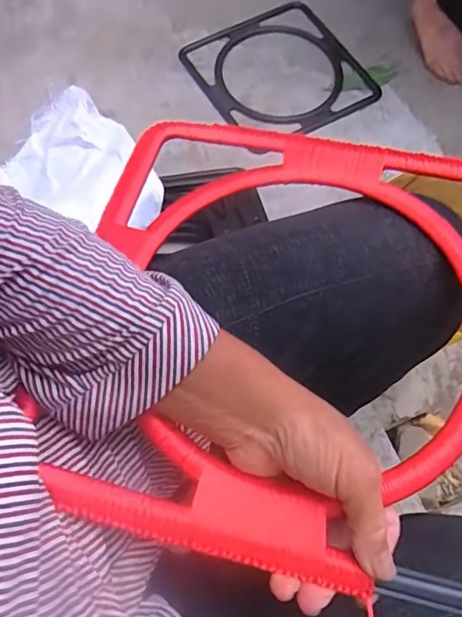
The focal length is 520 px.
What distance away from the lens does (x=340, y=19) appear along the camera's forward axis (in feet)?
4.295

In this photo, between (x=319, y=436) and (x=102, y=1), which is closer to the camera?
(x=319, y=436)

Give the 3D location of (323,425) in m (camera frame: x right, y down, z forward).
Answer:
(0.052, 0.066, 0.294)

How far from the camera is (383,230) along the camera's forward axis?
0.393 m

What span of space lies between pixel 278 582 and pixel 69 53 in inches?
43.36

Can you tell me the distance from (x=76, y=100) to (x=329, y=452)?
0.822 meters

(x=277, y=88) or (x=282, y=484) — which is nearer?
(x=282, y=484)

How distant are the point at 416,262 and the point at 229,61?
88.7cm

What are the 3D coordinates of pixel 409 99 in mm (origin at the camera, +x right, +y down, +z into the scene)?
(375, -438, 1114)

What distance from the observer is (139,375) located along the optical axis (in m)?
0.302

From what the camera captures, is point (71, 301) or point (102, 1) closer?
point (71, 301)

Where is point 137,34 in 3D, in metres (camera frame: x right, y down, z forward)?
(-0.197, -0.574, 1.102)

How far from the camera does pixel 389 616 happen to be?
34.3 centimetres

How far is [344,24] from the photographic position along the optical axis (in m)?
1.320

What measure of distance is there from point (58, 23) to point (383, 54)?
2.266 feet

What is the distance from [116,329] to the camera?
293 mm

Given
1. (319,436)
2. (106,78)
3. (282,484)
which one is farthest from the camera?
(106,78)

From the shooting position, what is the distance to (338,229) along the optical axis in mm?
397

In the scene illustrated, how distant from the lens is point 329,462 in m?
0.283

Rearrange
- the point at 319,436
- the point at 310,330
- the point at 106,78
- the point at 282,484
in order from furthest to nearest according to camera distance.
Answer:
the point at 106,78 → the point at 310,330 → the point at 282,484 → the point at 319,436

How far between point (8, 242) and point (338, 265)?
0.224 m

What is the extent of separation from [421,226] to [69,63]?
92.9cm

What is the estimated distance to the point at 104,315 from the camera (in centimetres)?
29.2
